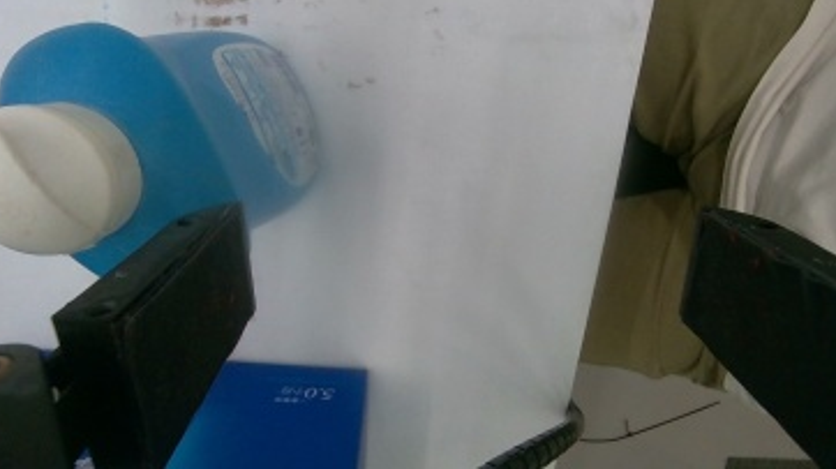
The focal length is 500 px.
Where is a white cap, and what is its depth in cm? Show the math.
Pixel: (35, 179)
Opposite edges: (34, 105), (34, 252)
Size in the image = 252 - 105 = 147 px
Actual size ≈ 3.0 cm
Distance from the camera = focal length × actual size / size in the image = 500 × 3.0 / 147 = 10.2 cm
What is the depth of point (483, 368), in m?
0.33
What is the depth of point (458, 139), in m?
0.29
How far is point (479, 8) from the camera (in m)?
0.28
